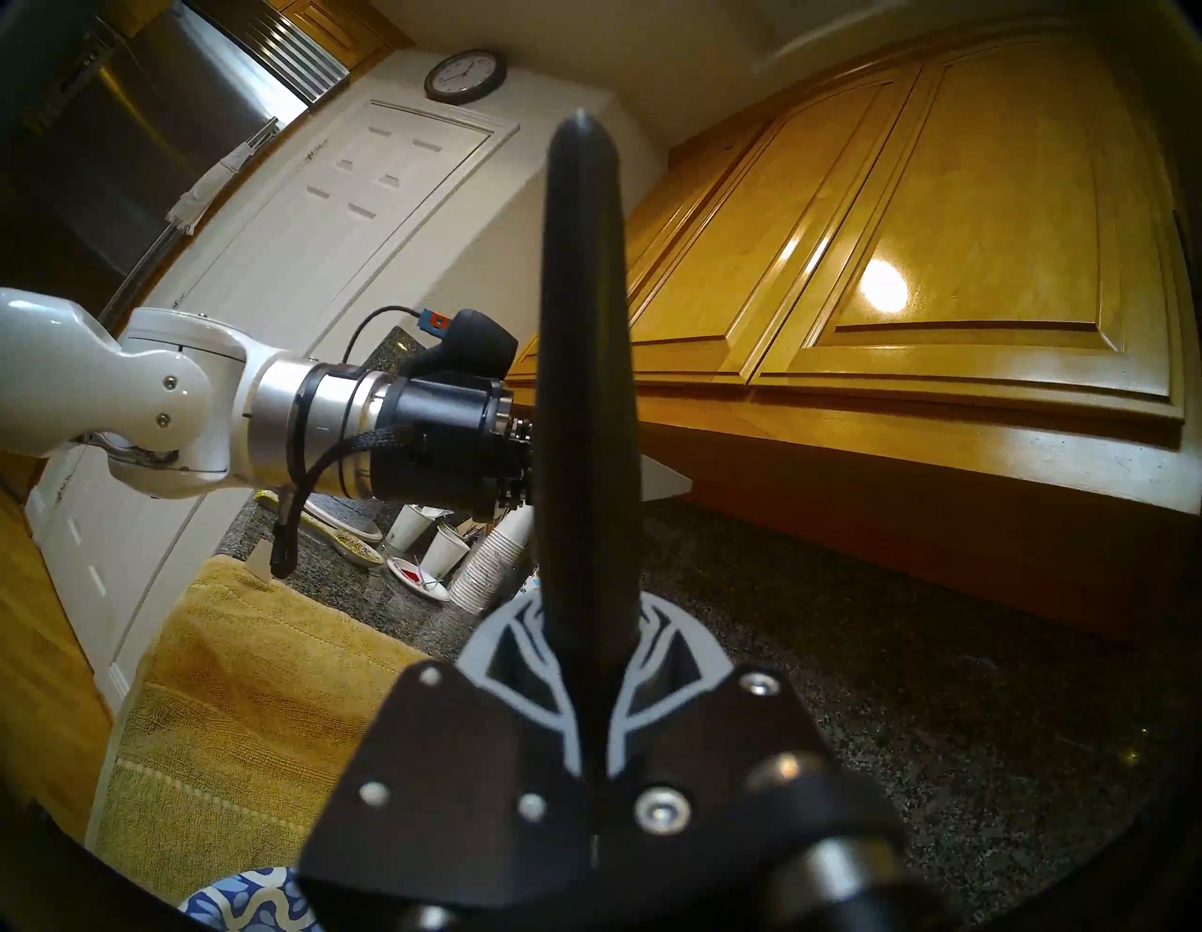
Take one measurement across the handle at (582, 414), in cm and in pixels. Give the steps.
Real size ≈ 1.9 cm
Edge pixels: (533, 416), (636, 413)
Apparent size = √((636 - 533)² + (416 - 413)²) = 103 px
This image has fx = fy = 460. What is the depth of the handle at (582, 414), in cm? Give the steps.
Depth = focal length · real size / apparent size = 460 · 1.9 / 103 = 8.5 cm
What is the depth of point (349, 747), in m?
0.333
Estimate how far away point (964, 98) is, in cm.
52.8
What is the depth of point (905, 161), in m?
0.552
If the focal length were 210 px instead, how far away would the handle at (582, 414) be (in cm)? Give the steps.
Depth = focal length · real size / apparent size = 210 · 1.9 / 103 = 3.9 cm
